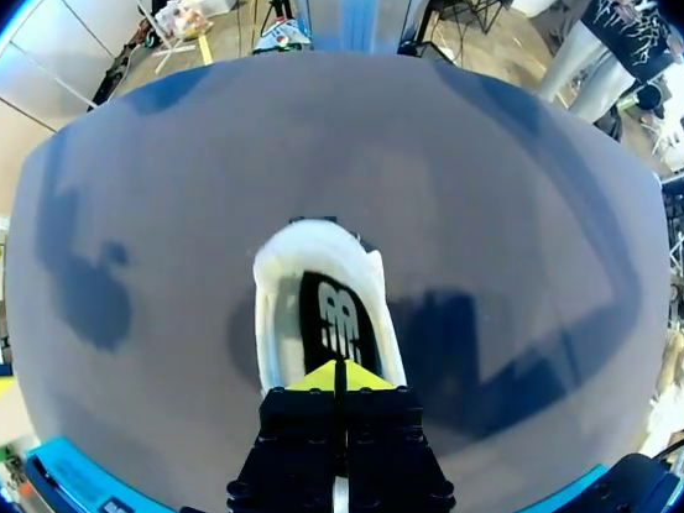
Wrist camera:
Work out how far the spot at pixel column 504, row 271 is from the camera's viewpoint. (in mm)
Roughly 219 mm.

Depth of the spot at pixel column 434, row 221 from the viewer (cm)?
Roughly 22.2 cm.

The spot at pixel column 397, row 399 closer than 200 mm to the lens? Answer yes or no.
Yes.

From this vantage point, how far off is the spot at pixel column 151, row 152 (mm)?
Roughly 230 mm.

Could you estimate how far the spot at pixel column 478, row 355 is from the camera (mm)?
Roughly 211 mm.

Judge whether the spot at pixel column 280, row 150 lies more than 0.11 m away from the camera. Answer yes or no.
Yes.

